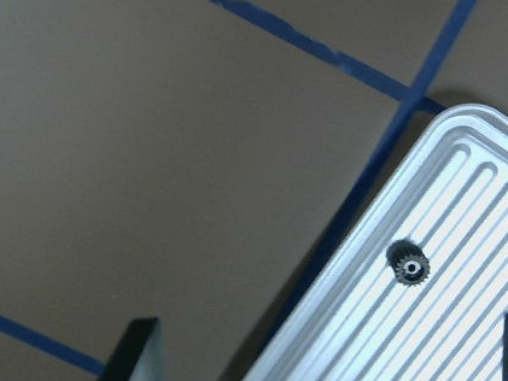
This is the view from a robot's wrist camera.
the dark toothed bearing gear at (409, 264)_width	2.0 centimeters.
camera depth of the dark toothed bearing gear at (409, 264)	34.4 centimeters.
